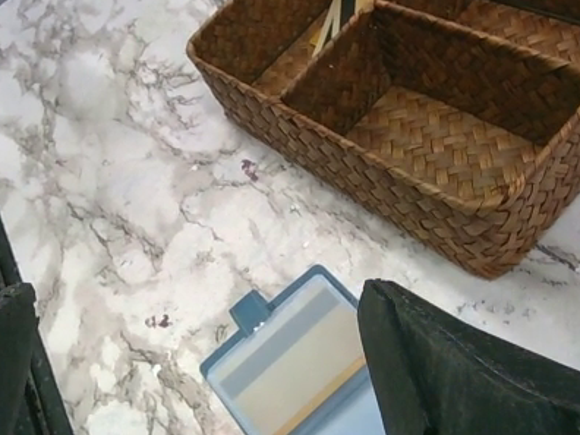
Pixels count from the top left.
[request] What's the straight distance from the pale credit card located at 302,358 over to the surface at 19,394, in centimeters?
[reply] 21.8 cm
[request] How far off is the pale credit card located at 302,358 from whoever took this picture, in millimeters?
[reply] 333 mm
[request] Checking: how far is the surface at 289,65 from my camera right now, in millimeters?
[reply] 484 mm
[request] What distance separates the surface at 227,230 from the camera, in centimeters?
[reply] 42.0 cm
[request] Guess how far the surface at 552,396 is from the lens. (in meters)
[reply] 0.078 m
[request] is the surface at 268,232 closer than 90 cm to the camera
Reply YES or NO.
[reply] YES
